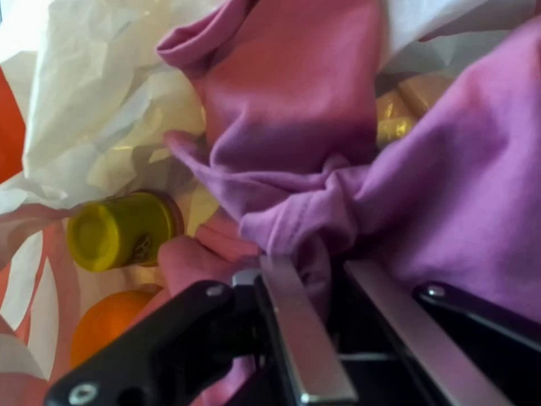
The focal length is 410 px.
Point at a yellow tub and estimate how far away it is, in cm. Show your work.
Pixel: (124, 231)
Edge pixels: (68, 246), (182, 220)
Size in the image = sqrt((182 - 68)^2 + (246 - 220)^2) = 117 px
Actual size: about 6.9 cm
Depth = focal length * actual size / size in the image = 410 * 6.9 / 117 = 24.2 cm
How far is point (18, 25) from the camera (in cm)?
31.6
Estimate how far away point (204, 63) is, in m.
0.159
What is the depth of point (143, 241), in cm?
23.4
